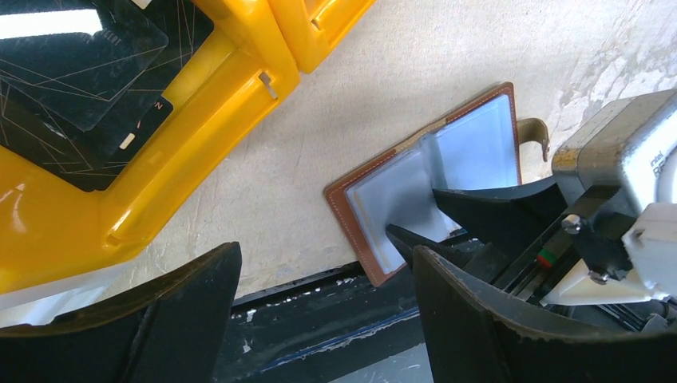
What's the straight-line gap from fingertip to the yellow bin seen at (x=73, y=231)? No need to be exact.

4 in

